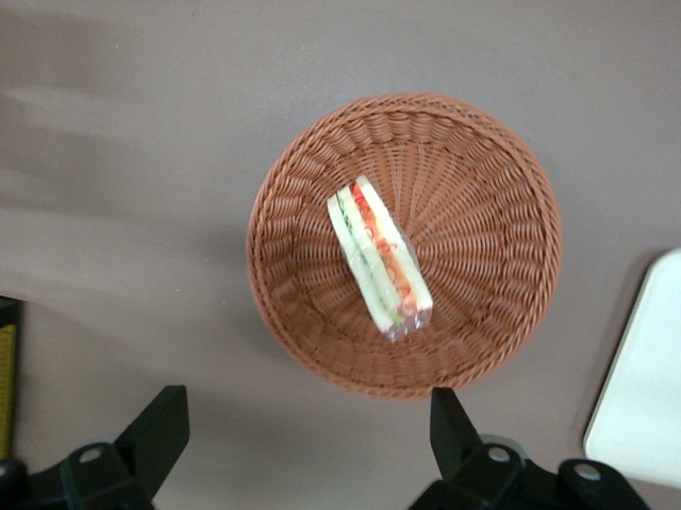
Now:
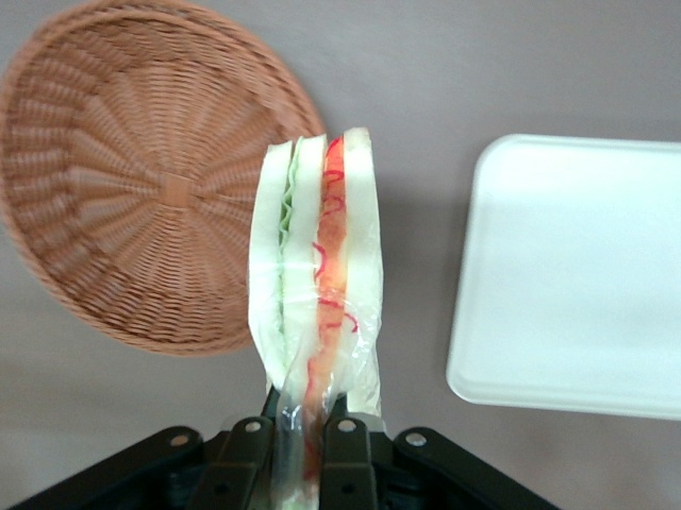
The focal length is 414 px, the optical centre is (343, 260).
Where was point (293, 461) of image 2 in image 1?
moved
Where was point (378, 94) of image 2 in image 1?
[583, 198]
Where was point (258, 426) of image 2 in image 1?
on the gripper
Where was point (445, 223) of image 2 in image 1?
[613, 311]
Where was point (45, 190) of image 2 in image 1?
[285, 232]
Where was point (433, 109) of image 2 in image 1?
[624, 218]
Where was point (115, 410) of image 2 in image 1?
[263, 441]
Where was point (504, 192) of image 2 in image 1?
[669, 293]
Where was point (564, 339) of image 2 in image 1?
out of view
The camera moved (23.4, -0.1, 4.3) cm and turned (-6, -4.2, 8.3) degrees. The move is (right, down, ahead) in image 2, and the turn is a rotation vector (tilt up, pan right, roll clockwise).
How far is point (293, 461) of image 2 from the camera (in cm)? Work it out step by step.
Match in image 1: it moved, so can't triangulate
Depth: about 12.0 cm
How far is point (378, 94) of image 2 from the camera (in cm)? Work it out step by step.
Match in image 1: (583, 198)
Lens distortion: small
With the camera's turn undone = (583, 198) rotated by (6, 4.2, -8.3) degrees = (617, 110)
Parallax in x = 617 - 378 = 239 px
Pixels from centre = 617 - 343 = 274 px
Depth = (focal length * move right - pixels from centre * move ahead) / parallax = (414 * 23.4 - 274 * 4.3) / 239 = (9687.6 - 1178.2) / 239 = 8509.4 / 239 = 35.6 cm
